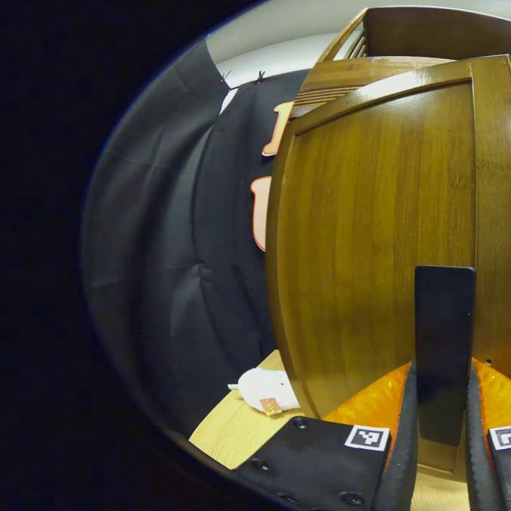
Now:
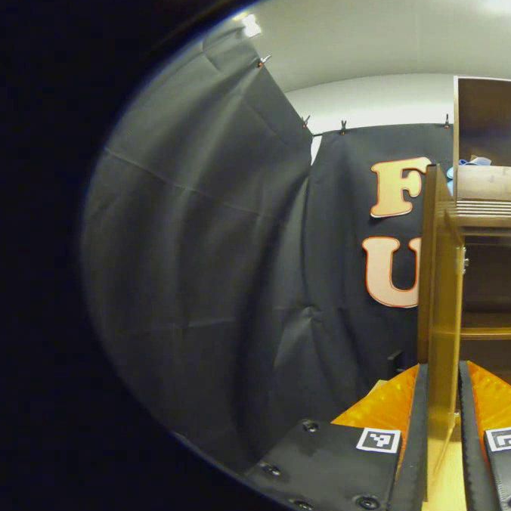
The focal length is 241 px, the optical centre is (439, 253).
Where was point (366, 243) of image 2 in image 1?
[253, 185]
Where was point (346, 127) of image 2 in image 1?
[263, 76]
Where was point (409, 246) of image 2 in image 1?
hidden
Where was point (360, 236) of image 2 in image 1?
[250, 180]
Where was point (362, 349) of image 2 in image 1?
[259, 313]
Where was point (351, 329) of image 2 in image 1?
[243, 292]
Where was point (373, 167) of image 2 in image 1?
[276, 108]
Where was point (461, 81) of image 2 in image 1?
[370, 10]
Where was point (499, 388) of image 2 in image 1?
on the gripper
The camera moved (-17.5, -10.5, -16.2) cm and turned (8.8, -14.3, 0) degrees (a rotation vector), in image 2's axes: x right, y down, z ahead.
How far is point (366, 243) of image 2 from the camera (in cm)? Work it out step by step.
In image 1: (253, 185)
Lens distortion: too large to triangulate
Depth ≈ 102.8 cm
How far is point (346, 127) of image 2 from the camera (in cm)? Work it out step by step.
In image 1: (263, 76)
Lens distortion: too large to triangulate
Depth ≈ 118.2 cm
